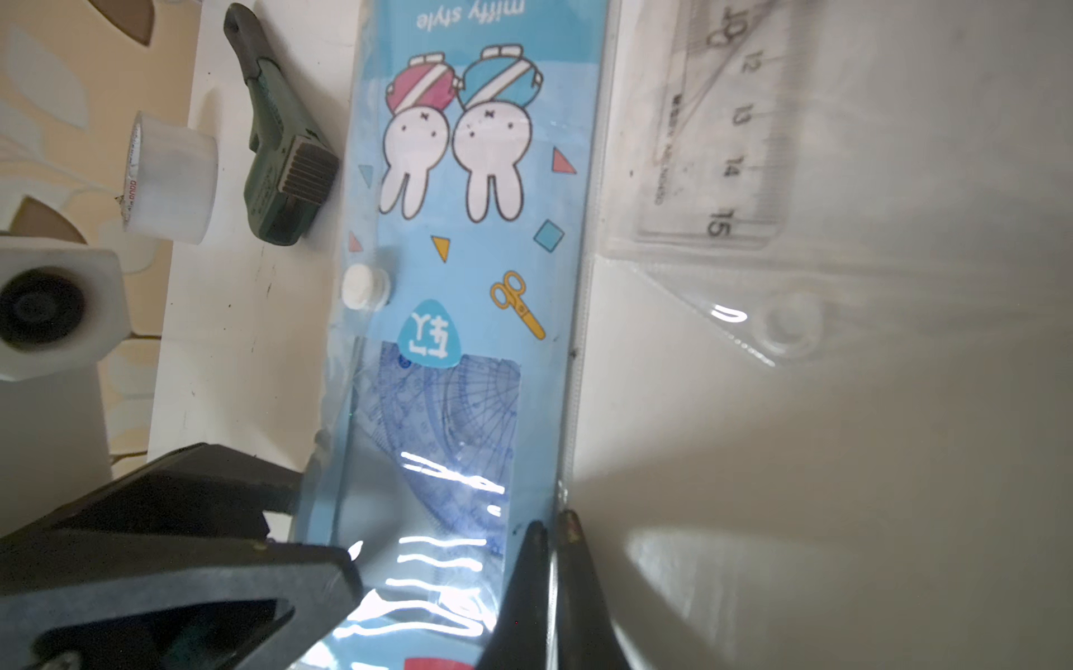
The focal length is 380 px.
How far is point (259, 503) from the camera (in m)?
0.13
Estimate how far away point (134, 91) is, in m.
0.42
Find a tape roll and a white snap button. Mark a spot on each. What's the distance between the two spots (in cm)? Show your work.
Tape roll: pixel (167, 181), depth ≈ 29.7 cm
White snap button: pixel (364, 286), depth ≈ 12.0 cm
Offset in the image plane ≈ 26.0 cm
Depth offset = 29.7 − 12.0 = 17.7 cm
Distance = √(offset in the image plane² + depth offset²) = √(26.0² + 17.7²) = 31.5 cm
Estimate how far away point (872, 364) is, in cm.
6.3
